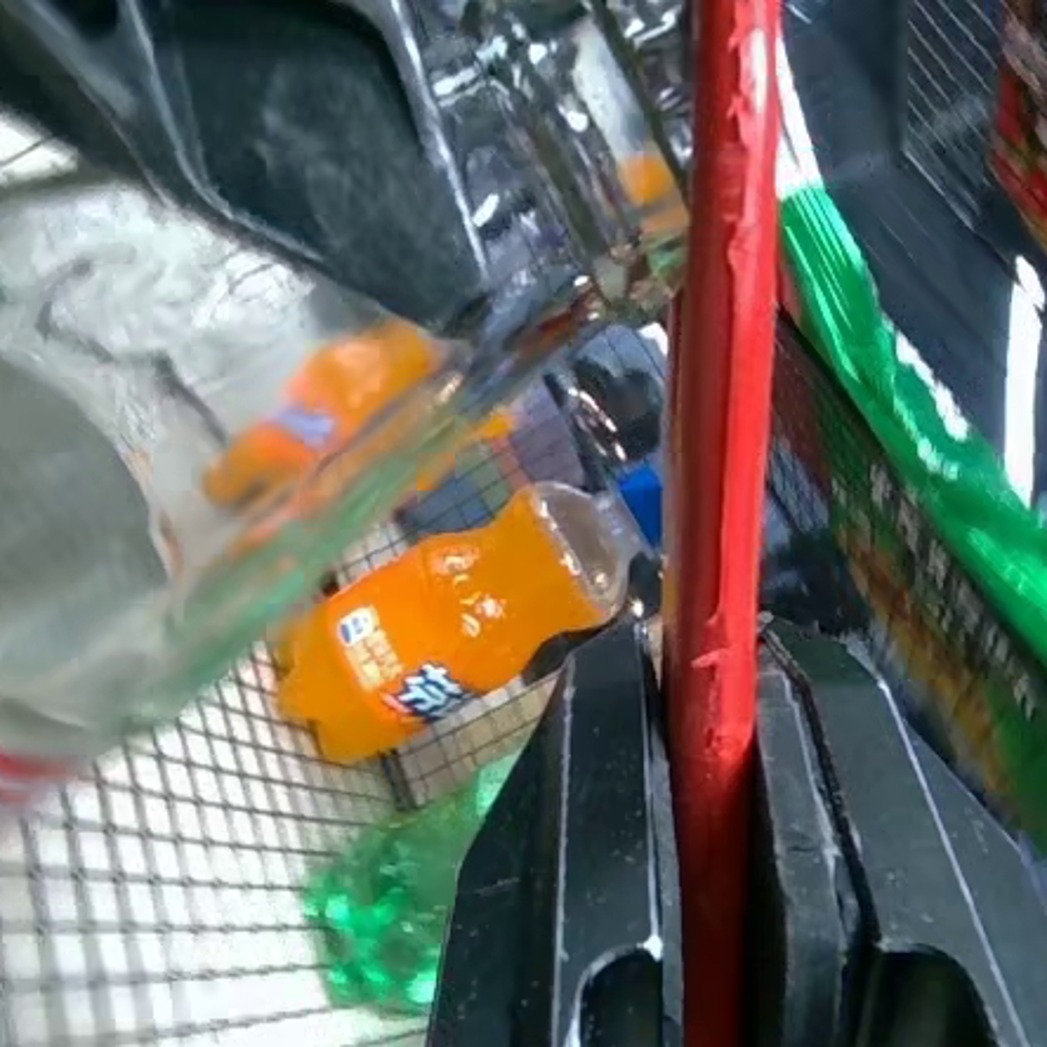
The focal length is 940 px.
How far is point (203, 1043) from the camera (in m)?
0.226
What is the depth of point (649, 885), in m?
0.061
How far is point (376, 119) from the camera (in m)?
0.058
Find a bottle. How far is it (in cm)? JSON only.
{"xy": [451, 619], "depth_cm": 32.6}
